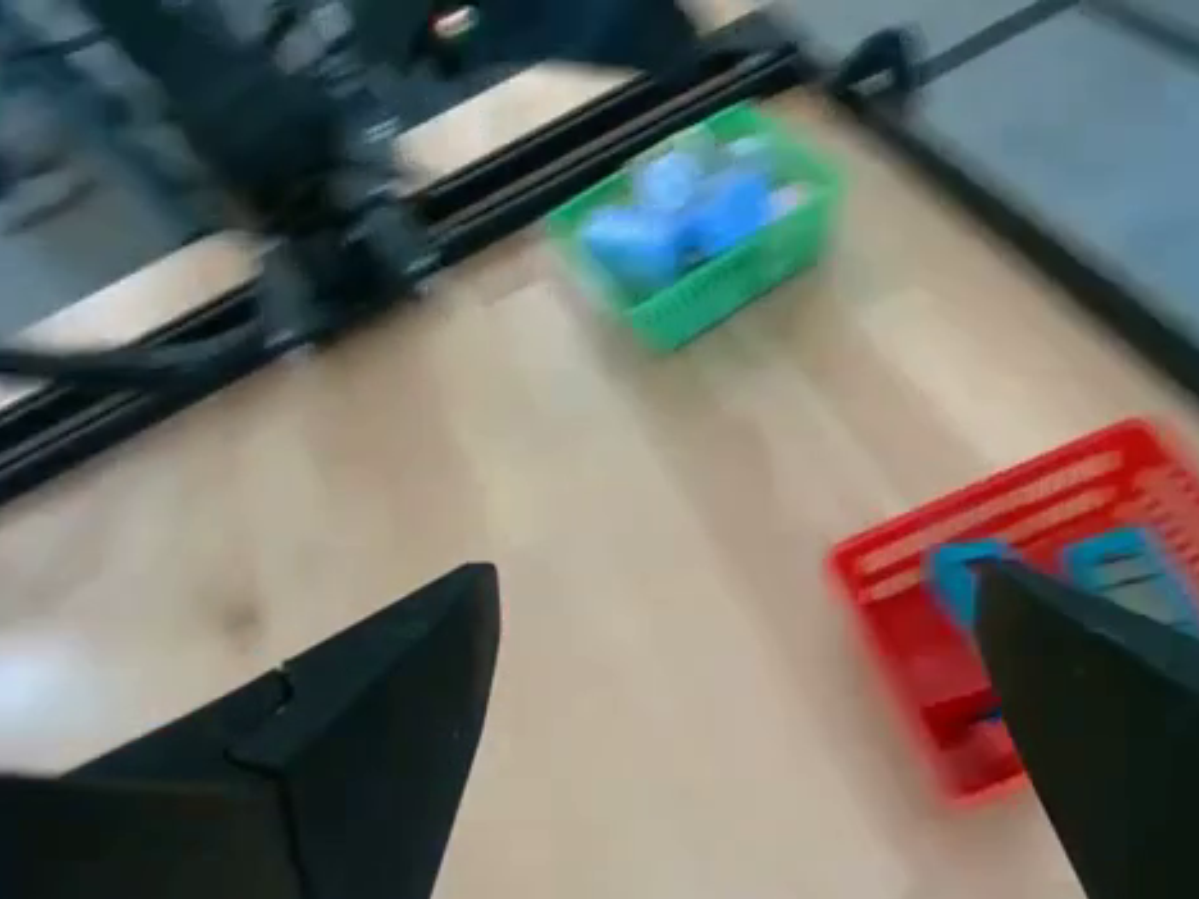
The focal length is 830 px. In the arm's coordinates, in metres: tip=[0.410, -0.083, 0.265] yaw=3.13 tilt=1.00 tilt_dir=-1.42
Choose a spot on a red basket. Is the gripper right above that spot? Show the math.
Red basket: at (1110, 482)
Going straight down, the gripper lands at: (867, 894)
Gap right in the image ≈ 0.127 m
Gap up in the image ≈ 0.153 m
Image right, in the arm's axes = (cos(yaw), sin(yaw)) = (cos(3.13), sin(3.13)) = (-1.000, 0.012)
Image up, in the arm's axes = (-sin(yaw), cos(yaw)) = (-0.012, -1.000)
Move = gap right * image right + gap up * image up = 0.127 * (-1.000, 0.012) + 0.153 * (-0.012, -1.000) = (-0.129, -0.151) m
Goal = tip + move = (0.410, -0.083) + (-0.129, -0.151) = (0.281, -0.234) m
Length of the move = sqrt((-0.129)^2 + (-0.151)^2) = 0.199 m
Lined up (within 0.02 m)? 0.199 >= 0.02, so no
